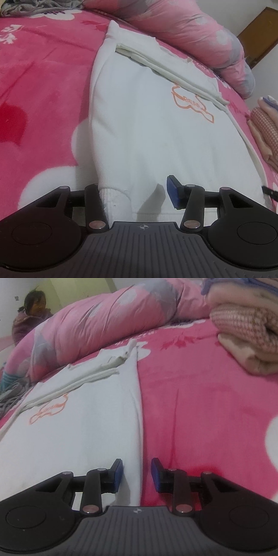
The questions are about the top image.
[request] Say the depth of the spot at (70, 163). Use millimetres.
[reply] Somewhere near 132 mm.
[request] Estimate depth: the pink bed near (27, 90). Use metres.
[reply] Depth: 0.142 m.
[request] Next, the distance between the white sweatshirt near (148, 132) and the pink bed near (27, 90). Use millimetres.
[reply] Best guess: 160 mm.
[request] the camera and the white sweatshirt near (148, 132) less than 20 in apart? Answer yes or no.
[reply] Yes.
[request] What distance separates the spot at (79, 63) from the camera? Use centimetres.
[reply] 21.8 cm, roughly.
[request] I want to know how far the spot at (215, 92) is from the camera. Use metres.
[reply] Approximately 0.447 m.
